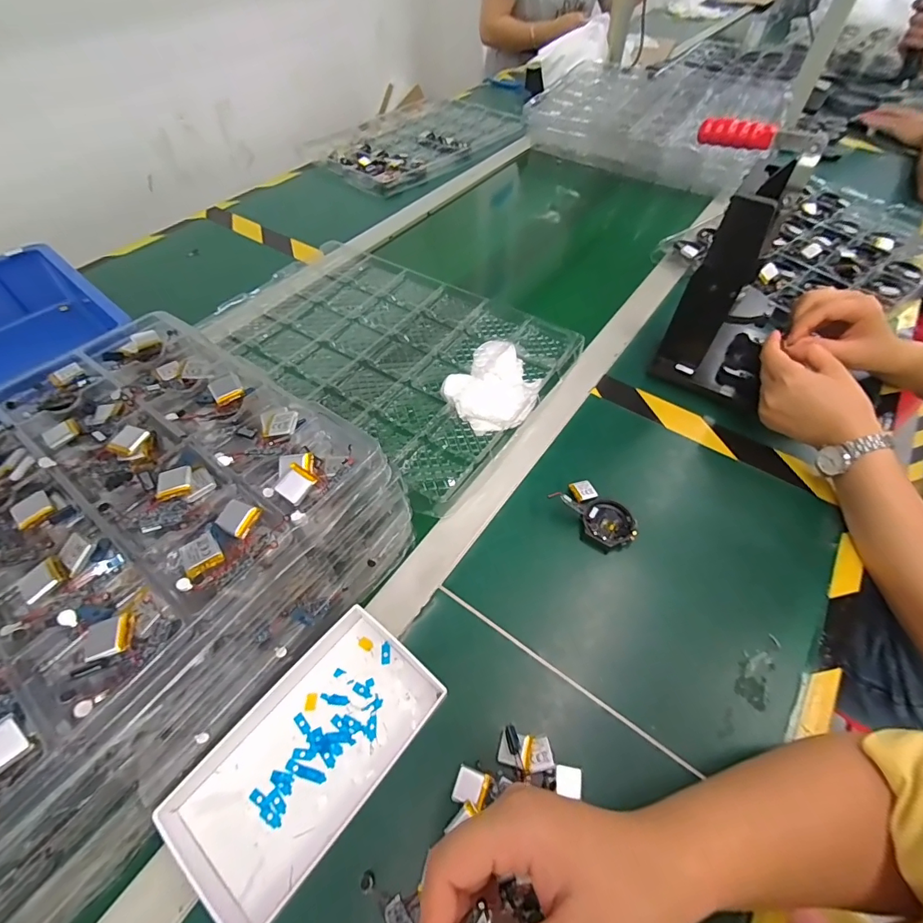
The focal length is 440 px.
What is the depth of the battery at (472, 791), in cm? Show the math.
Edges: (486, 773), (472, 811)
Physical size ≈ 2.8 cm
Size in pixels = √((486 − 472)² + (811 − 773)²) = 40 px
Distance = focal length × physical size ÷ size in pixels = 440 × 2.8 ÷ 40 = 30.8 cm
